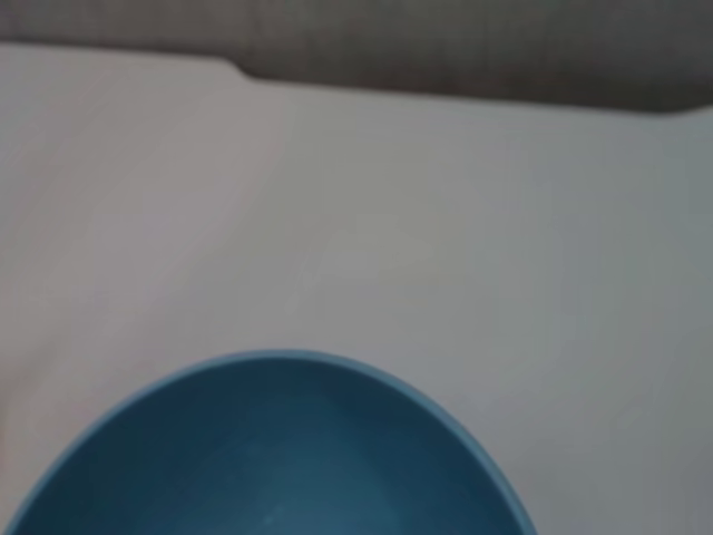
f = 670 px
Question: From the camera, how far is the point at (411, 155)?
Answer: About 47.1 cm.

Question: I'm trying to tell which is farther from the camera, the point at (221, 171) or the point at (553, 464).
Answer: The point at (221, 171).

Question: How much distance separates the camera from the point at (617, 54)?
Answer: About 45.2 cm.

